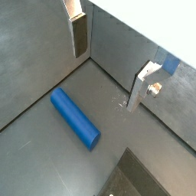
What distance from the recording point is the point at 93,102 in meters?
0.352

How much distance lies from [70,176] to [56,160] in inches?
1.72

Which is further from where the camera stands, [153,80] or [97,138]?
[97,138]

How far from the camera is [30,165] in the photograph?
0.888 ft

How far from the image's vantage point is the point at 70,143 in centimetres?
29.5

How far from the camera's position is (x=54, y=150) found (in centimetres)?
28.7

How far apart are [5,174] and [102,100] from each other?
268 millimetres

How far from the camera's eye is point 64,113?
0.296 metres

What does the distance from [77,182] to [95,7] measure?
1.371ft

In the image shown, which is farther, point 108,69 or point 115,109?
point 108,69

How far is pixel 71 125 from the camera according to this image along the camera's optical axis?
11.27 inches

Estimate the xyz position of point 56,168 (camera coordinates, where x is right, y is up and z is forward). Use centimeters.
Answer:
(-8.9, -11.8, 26.8)

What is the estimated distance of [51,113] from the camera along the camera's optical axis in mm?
335

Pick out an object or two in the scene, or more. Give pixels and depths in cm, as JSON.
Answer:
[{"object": "rod", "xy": [75, 117], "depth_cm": 28.5}]

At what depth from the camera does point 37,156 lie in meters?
0.280

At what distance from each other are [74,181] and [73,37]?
0.222m

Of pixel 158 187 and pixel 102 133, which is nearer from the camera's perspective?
pixel 158 187

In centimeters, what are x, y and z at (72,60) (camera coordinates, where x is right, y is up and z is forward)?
(-7.7, 9.6, 39.7)
